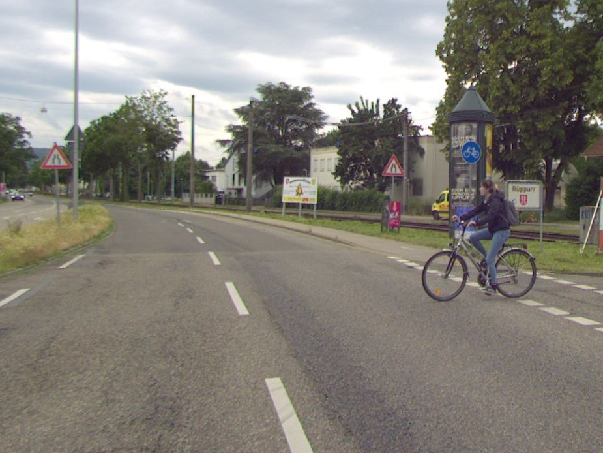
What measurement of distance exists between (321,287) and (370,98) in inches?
2310

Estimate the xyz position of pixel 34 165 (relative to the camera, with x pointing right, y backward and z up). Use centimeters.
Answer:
(-772, -2068, 178)

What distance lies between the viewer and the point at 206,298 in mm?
9697

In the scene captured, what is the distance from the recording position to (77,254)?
55.6 feet

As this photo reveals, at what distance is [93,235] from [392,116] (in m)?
38.8

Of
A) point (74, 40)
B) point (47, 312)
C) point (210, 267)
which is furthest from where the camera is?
point (74, 40)

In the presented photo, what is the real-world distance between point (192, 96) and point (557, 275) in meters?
58.4

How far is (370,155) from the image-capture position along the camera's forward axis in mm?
64993

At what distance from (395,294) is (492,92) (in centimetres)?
4111

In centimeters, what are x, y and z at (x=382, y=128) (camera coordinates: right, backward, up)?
(848, -6643, 972)

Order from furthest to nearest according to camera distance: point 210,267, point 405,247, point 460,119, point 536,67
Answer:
1. point 536,67
2. point 460,119
3. point 405,247
4. point 210,267

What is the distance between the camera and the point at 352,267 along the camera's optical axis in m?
13.5

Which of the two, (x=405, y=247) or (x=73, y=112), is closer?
(x=405, y=247)

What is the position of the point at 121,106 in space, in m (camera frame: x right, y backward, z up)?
(-21.50, -83.75, 14.26)

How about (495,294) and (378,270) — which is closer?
(495,294)

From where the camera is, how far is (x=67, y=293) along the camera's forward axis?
34.0 feet

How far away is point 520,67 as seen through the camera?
159 feet

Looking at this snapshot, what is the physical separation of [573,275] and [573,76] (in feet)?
127

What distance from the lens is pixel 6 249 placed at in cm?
1405

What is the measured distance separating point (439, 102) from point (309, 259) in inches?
1689

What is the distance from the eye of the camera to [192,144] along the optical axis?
219ft

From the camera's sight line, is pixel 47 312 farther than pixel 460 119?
No

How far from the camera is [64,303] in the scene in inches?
371
